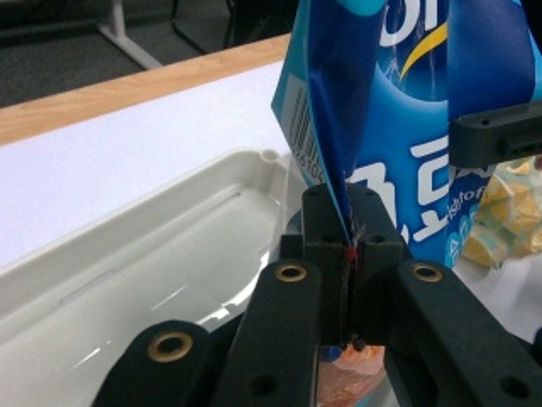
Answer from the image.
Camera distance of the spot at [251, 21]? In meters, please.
1.514
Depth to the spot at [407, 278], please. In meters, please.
0.070
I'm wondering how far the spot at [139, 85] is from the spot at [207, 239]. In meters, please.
0.262
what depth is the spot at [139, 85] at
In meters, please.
0.454
